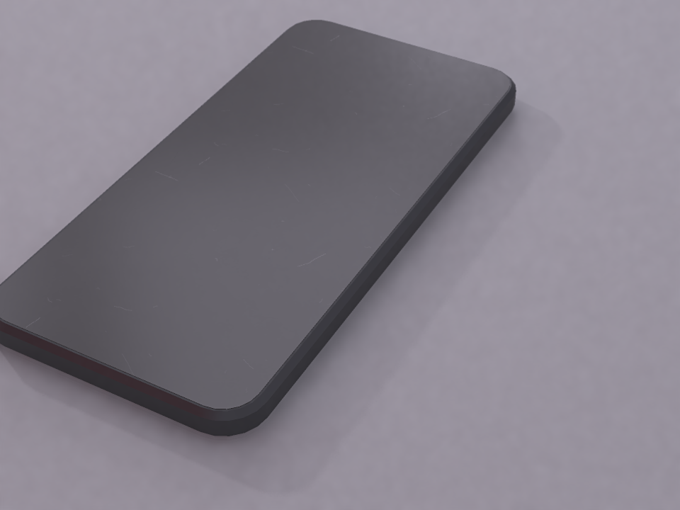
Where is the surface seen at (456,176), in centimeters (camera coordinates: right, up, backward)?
(3.2, 2.1, -35.6)

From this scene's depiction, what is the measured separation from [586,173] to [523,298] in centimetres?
5.7

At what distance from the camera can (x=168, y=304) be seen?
0.309 meters

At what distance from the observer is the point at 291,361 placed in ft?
0.969

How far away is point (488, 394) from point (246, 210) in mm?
82

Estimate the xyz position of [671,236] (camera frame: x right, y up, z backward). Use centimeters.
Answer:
(8.7, 0.5, -34.1)

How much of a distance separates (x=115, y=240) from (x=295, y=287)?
49 mm

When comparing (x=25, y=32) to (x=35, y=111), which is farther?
(x=25, y=32)

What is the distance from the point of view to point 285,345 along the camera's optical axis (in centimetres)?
29.8

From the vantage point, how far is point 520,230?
343mm

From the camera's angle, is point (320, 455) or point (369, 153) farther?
point (369, 153)

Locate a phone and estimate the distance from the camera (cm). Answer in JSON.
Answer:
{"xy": [254, 225], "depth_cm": 33.1}

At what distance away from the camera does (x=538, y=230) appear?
0.343 m

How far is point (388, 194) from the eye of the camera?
341 millimetres

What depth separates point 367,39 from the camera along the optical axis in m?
0.400

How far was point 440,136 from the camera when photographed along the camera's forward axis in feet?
1.185

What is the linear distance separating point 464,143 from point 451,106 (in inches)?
0.71

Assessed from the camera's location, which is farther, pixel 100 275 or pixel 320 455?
pixel 100 275
